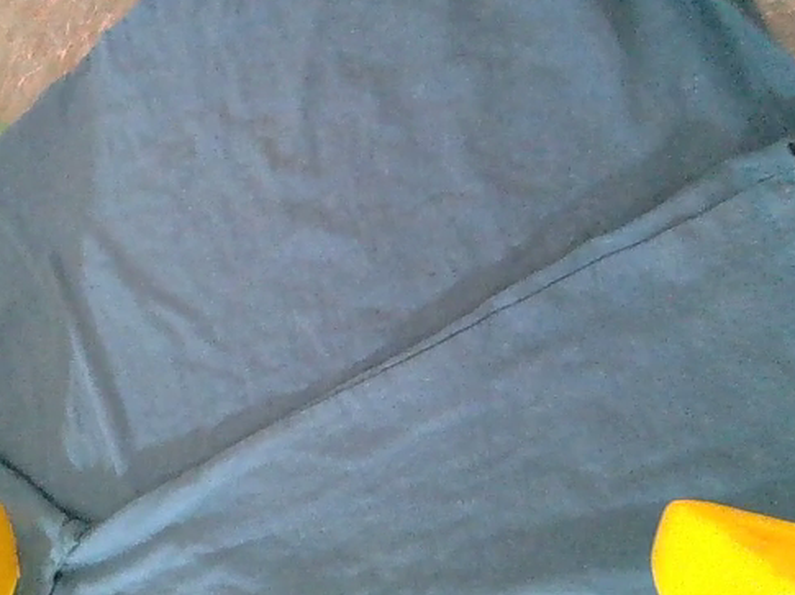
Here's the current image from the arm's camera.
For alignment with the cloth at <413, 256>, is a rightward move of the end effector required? yes
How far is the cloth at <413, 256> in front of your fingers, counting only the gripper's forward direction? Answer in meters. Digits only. 0.172
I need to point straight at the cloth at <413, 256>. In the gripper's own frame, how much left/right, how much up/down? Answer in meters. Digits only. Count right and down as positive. 0.033, 0.029
